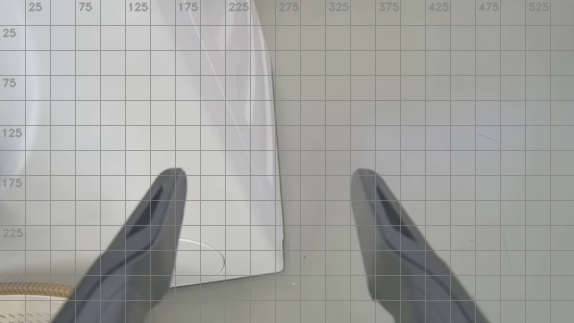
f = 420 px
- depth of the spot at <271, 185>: 0.463 metres.
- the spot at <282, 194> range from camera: 0.549 metres.
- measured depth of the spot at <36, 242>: 0.381 metres.
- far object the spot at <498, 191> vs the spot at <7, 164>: The spot at <498, 191>.
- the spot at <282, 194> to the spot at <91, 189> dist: 0.271 metres.
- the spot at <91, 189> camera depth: 0.325 metres.
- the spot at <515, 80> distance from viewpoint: 0.574 metres.
